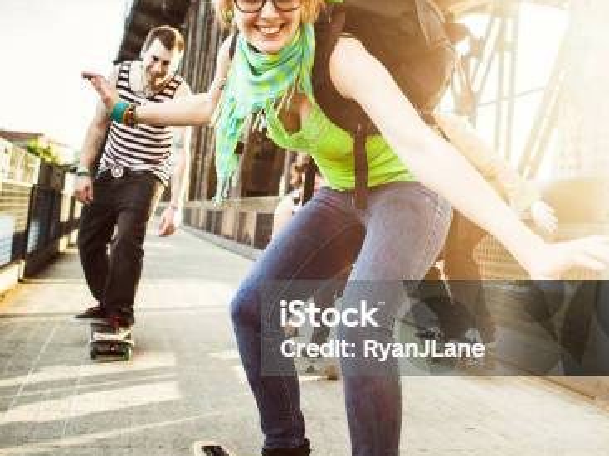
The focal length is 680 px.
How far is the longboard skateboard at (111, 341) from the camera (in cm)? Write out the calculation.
Edge pixels: (88, 342), (134, 342)
Real span ≈ 29.5 cm
Span in pixels = 134 - 88 = 46 px
Distance = focal length × real span / span in pixels = 680 × 29.5 / 46 = 436.1 cm
